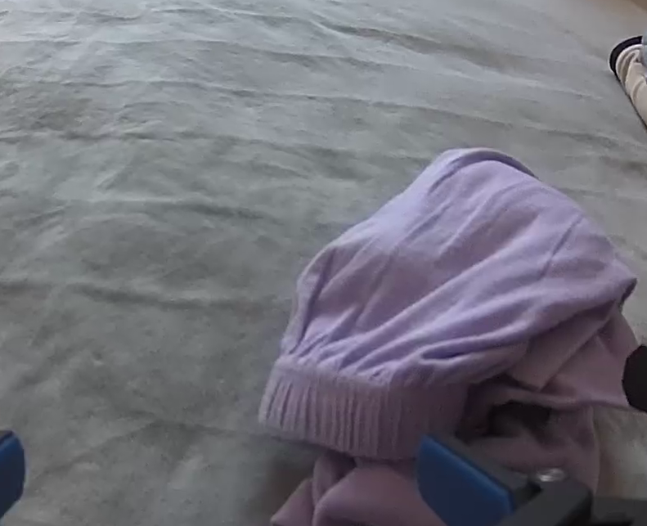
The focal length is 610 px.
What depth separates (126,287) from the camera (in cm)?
24.9

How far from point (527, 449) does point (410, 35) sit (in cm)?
37.8

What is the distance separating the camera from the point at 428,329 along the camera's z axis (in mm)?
183

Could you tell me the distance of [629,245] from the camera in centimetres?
33.0

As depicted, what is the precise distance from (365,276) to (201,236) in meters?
0.098

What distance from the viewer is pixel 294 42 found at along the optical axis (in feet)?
1.421

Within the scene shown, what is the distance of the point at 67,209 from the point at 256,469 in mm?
159

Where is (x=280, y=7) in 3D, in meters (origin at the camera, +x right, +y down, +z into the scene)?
(-0.030, -0.212, 0.478)

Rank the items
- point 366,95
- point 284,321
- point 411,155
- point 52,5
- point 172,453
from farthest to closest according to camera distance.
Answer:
point 52,5 > point 366,95 > point 411,155 > point 284,321 > point 172,453

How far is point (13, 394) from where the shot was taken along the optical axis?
0.203 meters

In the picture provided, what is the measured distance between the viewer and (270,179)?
31.5cm

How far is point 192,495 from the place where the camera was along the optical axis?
0.192 metres

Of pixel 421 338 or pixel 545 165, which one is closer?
pixel 421 338

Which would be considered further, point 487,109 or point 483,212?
point 487,109

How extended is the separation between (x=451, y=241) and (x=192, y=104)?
20.9cm

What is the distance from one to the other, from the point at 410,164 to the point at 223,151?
10.5cm

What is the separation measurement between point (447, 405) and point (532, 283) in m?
0.049

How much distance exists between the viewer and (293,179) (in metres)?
0.318

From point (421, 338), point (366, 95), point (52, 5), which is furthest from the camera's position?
point (52, 5)

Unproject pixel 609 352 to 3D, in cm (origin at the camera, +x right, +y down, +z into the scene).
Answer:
(10.2, 3.0, 19.8)

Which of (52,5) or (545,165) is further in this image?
(52,5)

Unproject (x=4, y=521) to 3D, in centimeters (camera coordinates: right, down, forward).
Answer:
(-10.2, 8.5, 16.8)

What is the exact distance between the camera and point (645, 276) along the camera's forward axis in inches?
12.29
